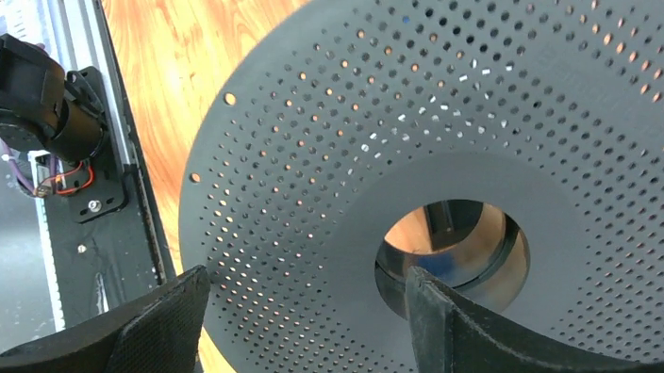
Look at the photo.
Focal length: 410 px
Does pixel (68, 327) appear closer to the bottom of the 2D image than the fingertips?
yes

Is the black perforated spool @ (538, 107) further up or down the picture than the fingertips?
up

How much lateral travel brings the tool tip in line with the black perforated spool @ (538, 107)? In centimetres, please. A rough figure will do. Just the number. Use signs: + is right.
7

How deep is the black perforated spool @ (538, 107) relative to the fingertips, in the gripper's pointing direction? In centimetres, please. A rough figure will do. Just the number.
2

